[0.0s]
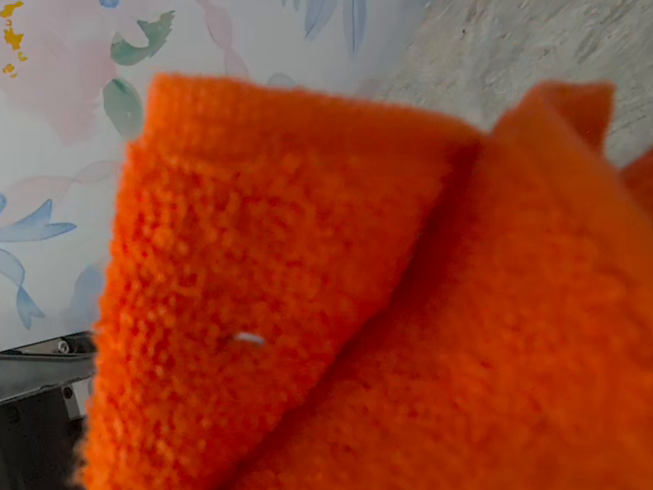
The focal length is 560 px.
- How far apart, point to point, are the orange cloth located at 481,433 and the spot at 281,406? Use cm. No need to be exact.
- 2 centimetres
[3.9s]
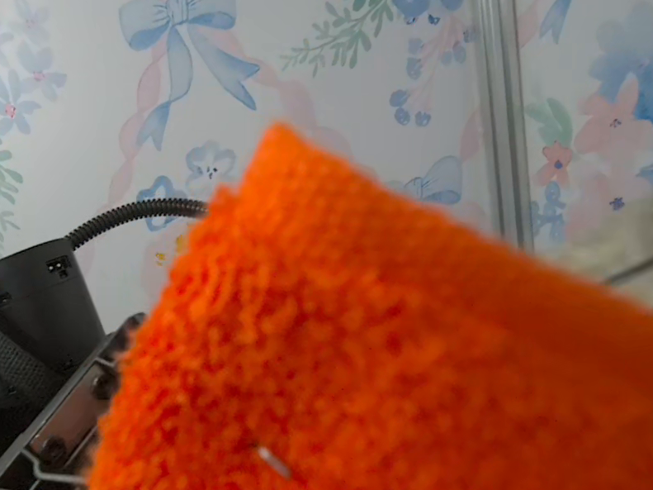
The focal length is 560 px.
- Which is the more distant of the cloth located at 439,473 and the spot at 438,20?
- the spot at 438,20
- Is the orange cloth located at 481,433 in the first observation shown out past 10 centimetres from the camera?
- no
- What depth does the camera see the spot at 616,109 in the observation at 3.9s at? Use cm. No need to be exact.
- 75 centimetres
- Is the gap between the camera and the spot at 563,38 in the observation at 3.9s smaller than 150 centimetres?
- yes
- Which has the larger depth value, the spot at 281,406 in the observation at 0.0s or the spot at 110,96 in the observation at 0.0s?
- the spot at 110,96 in the observation at 0.0s
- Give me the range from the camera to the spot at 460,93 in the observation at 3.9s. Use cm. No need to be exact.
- 86 centimetres
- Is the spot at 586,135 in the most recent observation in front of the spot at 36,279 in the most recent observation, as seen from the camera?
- no
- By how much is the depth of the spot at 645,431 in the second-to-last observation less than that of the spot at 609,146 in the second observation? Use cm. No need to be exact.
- 70 centimetres
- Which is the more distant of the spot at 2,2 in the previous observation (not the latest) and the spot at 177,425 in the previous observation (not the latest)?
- the spot at 2,2 in the previous observation (not the latest)
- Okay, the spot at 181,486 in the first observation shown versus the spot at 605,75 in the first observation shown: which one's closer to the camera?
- the spot at 181,486 in the first observation shown
